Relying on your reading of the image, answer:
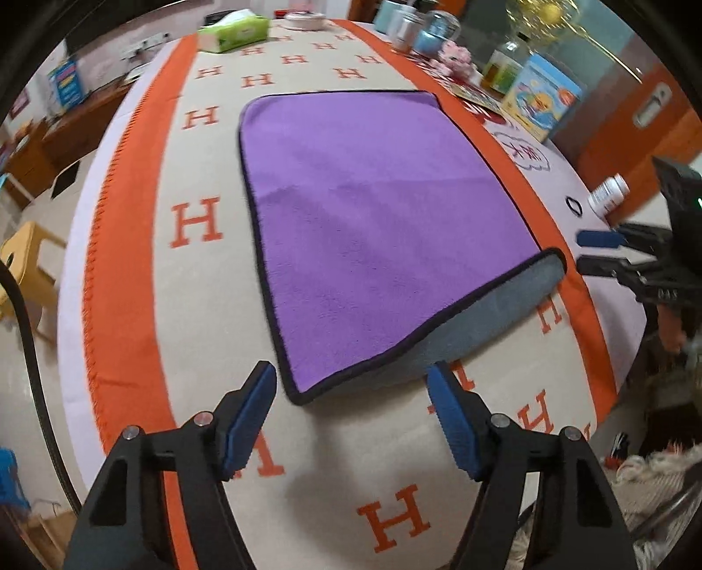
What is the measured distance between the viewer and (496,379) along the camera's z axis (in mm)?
191

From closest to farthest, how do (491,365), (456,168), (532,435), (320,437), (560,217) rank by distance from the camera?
(532,435)
(320,437)
(491,365)
(456,168)
(560,217)

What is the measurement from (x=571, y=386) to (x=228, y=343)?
0.326m

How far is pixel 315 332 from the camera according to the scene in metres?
0.176

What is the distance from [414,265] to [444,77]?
516mm

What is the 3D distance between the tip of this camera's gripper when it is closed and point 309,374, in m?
0.045

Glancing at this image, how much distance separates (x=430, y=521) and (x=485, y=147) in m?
0.444

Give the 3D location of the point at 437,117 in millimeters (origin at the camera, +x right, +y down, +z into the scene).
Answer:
(125, -255, 306)

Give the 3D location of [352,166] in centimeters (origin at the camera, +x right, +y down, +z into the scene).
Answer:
(0.3, -12.4, 23.5)

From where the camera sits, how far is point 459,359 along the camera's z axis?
0.192 m

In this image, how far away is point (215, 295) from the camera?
0.572ft

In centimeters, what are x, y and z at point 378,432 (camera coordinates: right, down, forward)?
(1.9, 9.0, 16.2)

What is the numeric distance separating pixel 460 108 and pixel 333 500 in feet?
1.785

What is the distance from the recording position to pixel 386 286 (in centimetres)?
19.8

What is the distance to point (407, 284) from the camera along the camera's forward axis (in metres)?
0.201

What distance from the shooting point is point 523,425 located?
0.180m

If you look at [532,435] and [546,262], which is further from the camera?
[546,262]

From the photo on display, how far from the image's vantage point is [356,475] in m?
0.149

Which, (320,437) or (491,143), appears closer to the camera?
(320,437)

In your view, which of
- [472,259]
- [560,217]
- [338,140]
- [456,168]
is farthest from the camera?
[560,217]

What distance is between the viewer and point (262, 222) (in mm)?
197

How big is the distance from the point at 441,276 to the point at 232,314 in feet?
0.531

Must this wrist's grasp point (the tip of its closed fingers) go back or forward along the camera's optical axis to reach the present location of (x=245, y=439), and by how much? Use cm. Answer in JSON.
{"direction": "back", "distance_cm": 6.1}

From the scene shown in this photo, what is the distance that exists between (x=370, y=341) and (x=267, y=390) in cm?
9.7

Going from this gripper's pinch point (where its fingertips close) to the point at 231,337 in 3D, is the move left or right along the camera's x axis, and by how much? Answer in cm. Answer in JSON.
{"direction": "left", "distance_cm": 7.9}

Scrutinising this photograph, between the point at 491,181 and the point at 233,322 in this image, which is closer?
the point at 233,322

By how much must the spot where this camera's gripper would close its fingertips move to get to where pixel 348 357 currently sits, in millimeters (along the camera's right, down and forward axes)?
(-1, 4, 43)
